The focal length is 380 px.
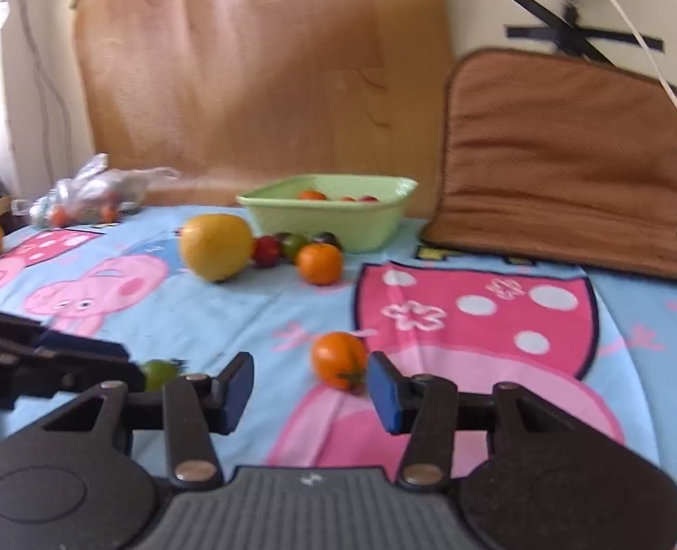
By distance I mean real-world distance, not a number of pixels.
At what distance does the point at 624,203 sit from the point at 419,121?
297 millimetres

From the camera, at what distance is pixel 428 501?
0.05 m

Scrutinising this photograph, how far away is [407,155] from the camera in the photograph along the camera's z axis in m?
0.51

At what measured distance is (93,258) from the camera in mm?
404

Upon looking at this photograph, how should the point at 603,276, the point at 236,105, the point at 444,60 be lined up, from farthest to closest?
the point at 236,105, the point at 444,60, the point at 603,276

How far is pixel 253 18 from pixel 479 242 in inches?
17.40

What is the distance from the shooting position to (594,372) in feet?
0.61

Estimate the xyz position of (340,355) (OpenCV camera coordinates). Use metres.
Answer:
(0.001, 0.041, 0.193)

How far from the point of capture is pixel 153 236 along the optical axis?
0.46 m

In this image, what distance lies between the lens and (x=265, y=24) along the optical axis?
0.46 meters

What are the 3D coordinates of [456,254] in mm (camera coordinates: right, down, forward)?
(111, -19, 352)

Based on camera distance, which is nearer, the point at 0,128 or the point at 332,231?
the point at 332,231

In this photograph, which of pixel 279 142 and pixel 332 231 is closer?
pixel 332 231

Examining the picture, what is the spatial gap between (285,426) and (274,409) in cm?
1.4

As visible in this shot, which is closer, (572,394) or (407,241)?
(572,394)

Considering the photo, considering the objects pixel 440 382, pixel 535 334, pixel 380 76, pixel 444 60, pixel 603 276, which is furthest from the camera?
pixel 380 76

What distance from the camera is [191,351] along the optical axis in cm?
23.6

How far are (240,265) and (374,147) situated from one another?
0.30m

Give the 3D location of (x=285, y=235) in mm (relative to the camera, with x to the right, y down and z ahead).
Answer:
(-51, -38, 370)

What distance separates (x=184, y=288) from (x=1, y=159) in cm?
81.7

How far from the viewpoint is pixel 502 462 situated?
55 millimetres

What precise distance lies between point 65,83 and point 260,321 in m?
0.85

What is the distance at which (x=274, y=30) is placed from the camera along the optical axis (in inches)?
18.14
